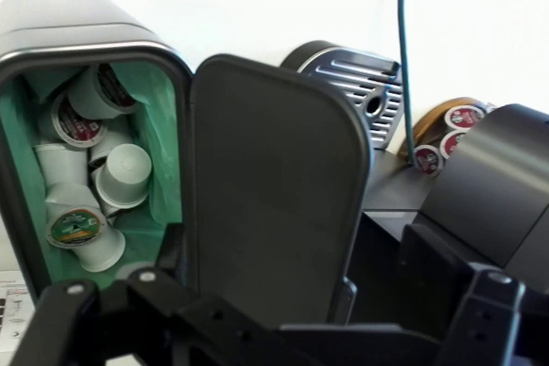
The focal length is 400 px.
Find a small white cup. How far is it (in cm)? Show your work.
Position in the image: (63, 159)
Opposite edges: (60, 144), (61, 182)
Apparent size = √((61 − 60)² + (182 − 144)²) = 38 px
Actual size ≈ 3.4 cm
Distance from the camera = focal length × actual size / apparent size = 400 × 3.4 / 38 = 35.8 cm
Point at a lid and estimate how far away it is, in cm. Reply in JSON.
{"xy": [280, 163], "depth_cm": 19.7}
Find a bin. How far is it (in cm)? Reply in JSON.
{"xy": [263, 201], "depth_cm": 21.6}
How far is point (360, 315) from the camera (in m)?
0.371
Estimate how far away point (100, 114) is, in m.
0.321
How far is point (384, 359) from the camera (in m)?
0.087
